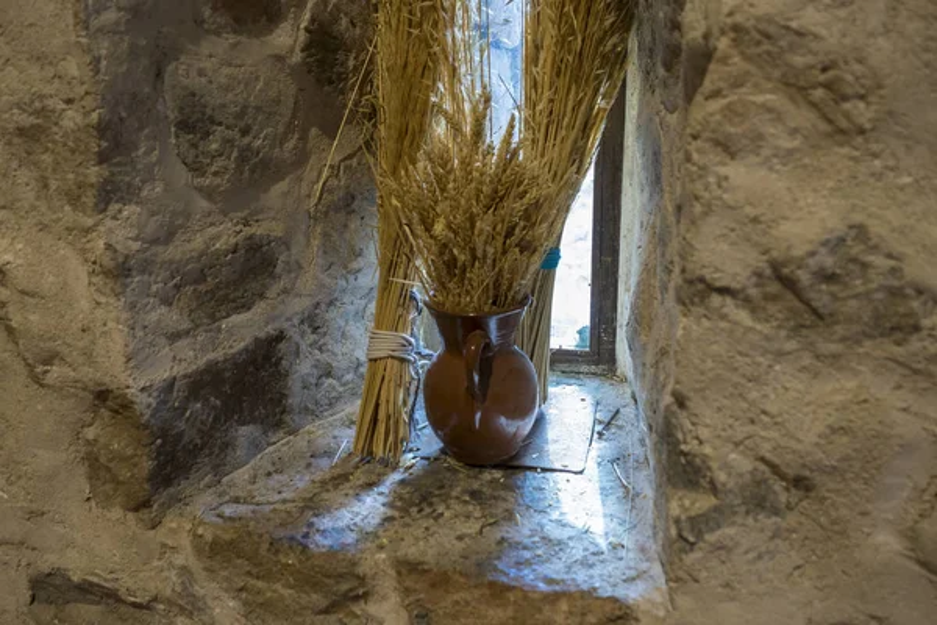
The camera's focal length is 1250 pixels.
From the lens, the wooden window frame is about 208 cm away.
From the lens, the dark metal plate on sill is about 192 cm away.
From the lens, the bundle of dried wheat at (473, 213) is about 163 cm away.
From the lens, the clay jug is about 175 cm away.
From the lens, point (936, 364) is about 145 cm away.
